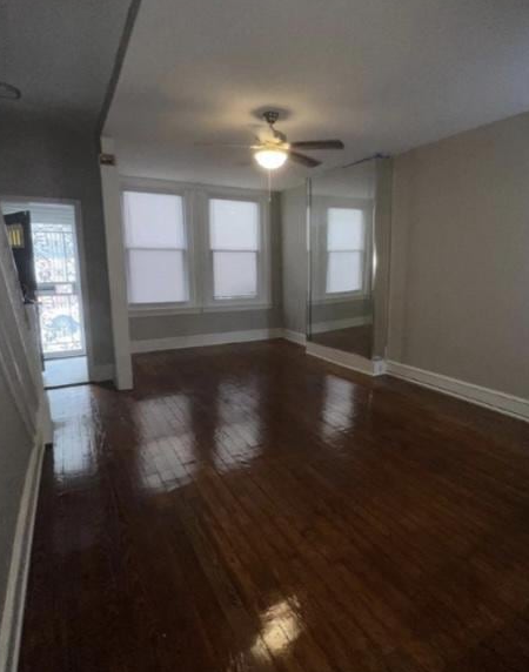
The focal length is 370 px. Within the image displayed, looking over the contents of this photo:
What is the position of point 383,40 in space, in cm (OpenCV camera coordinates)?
(66, -165, 183)

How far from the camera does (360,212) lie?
453 centimetres

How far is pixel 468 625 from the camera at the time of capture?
4.62 ft

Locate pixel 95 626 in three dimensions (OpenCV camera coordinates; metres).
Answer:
(-0.60, 1.05, 1.51)

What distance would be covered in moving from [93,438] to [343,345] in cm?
311

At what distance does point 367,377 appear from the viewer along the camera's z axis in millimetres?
4305

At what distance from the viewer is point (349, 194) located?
4697 millimetres

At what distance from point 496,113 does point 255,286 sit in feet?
13.5

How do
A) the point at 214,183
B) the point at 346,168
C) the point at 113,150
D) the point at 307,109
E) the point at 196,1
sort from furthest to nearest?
the point at 214,183
the point at 346,168
the point at 113,150
the point at 307,109
the point at 196,1

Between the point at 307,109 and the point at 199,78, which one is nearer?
the point at 199,78

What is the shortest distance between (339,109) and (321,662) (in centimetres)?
329

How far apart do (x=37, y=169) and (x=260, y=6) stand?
125 inches

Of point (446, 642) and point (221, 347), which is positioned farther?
point (221, 347)

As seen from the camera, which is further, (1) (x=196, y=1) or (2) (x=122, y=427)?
(2) (x=122, y=427)

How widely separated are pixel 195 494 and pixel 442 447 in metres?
1.75

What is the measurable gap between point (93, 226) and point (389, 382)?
375 cm

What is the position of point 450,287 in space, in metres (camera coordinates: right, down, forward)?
(1.90, -0.51, 3.52)

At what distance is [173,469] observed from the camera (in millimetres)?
2548

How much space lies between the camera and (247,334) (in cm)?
627

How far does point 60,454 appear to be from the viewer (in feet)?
9.27

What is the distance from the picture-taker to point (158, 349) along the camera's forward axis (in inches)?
224

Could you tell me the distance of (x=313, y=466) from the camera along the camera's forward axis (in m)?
2.50

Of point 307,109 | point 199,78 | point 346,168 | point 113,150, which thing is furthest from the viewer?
point 346,168
